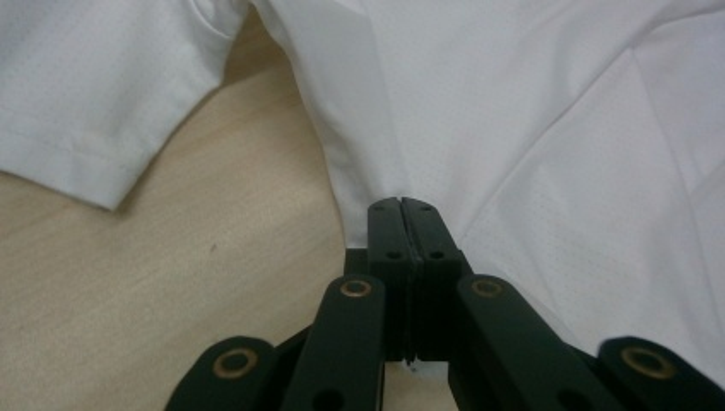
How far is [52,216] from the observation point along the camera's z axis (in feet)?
0.320

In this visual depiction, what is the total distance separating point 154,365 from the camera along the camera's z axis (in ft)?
0.301

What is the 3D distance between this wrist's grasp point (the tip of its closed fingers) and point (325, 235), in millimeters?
22

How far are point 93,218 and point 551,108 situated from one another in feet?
0.555

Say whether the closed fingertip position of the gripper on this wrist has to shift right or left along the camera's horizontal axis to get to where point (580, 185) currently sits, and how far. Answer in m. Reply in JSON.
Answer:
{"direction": "right", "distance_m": 0.075}

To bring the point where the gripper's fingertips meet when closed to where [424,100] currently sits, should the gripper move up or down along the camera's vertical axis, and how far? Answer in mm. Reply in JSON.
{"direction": "up", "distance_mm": 44}

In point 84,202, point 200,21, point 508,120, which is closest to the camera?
point 84,202

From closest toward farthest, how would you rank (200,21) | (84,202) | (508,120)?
(84,202), (200,21), (508,120)

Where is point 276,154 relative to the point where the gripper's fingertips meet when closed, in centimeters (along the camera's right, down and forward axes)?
(-3.8, -2.3, 0.7)

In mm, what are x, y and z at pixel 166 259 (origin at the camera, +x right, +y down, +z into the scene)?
(-53, 15, 101)

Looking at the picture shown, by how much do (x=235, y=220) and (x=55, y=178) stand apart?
0.049 metres

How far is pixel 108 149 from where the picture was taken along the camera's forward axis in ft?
0.348

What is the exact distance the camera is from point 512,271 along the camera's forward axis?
0.115 meters

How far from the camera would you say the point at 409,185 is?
11.3cm

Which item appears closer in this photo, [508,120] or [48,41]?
[48,41]

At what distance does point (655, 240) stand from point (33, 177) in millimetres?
211

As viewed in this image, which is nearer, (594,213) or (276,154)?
(276,154)

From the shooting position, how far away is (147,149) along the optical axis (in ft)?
0.358

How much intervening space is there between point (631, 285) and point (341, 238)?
10.5 centimetres

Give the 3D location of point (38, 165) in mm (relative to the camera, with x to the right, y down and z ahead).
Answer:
(-88, -11, 100)

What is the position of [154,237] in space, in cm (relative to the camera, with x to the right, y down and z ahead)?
(-5.7, 0.9, 10.2)

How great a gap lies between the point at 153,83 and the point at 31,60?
0.107 ft

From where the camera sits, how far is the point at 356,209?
0.101 m

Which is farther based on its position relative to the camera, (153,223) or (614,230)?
(614,230)

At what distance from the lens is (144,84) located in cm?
11.4

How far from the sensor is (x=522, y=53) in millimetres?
163

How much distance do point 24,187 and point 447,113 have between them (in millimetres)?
130
